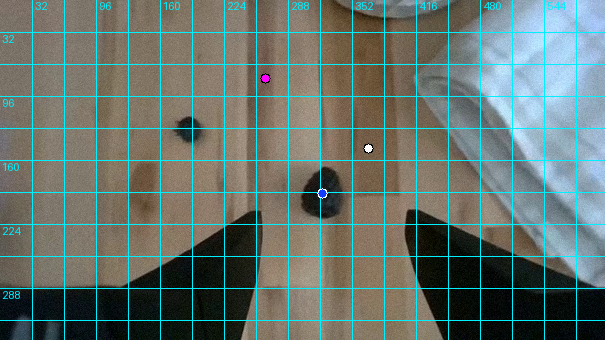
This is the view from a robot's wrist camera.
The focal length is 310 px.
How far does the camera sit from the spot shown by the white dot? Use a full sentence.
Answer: The distance between the lens and the spot shown by the white dot is 17.8 centimetres.
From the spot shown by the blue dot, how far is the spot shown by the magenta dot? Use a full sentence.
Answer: The estimated distance from the spot shown by the magenta dot to the spot shown by the blue dot is 8.0 centimetres.
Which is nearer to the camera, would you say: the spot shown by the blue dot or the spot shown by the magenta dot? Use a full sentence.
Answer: In the depth comparison of the spot shown by the blue dot and the spot shown by the magenta dot, the closer one is the spot shown by the blue dot.
